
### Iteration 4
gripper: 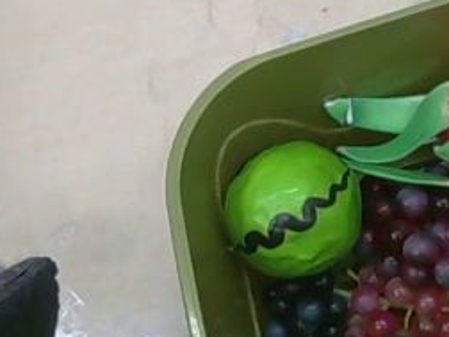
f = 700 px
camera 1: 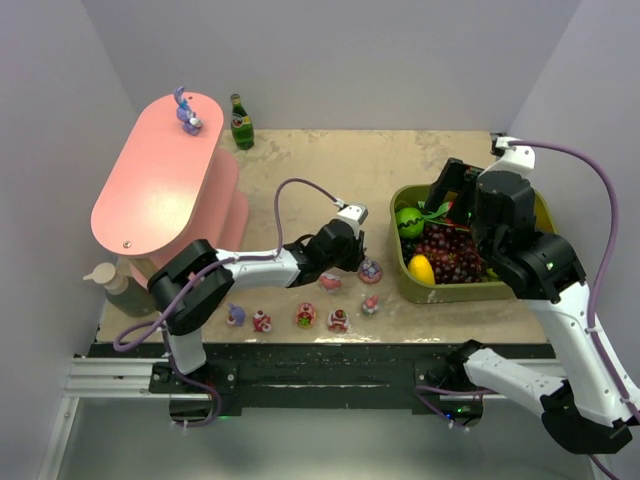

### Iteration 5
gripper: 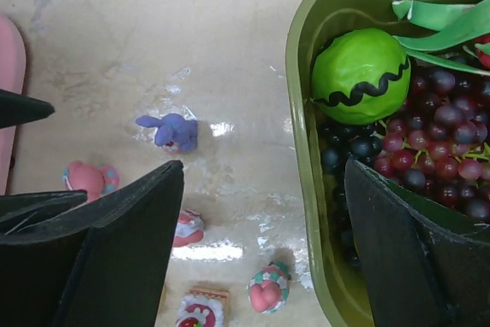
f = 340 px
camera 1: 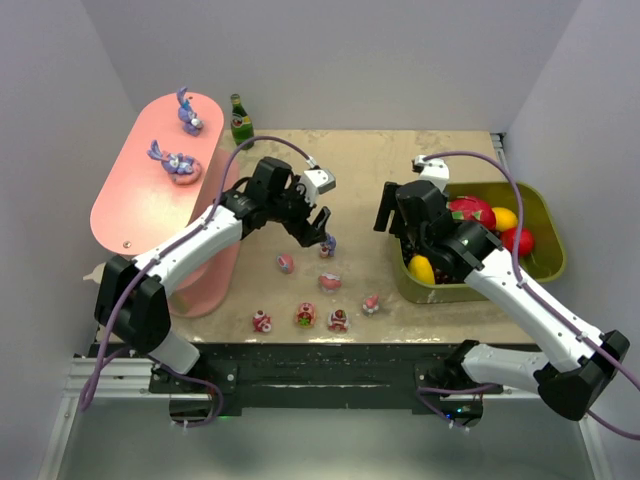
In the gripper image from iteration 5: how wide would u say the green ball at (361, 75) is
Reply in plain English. About 7.6 cm, judging by the image.
